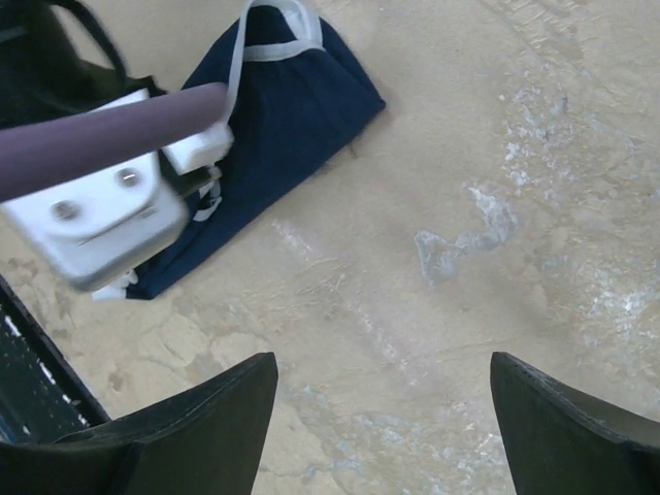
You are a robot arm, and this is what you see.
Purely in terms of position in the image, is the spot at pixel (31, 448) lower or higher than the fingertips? lower
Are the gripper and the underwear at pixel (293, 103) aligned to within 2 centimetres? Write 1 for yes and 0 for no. 0
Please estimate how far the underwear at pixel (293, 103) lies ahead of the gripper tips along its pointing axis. about 5.9 inches
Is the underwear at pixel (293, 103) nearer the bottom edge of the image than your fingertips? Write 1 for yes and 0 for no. 0
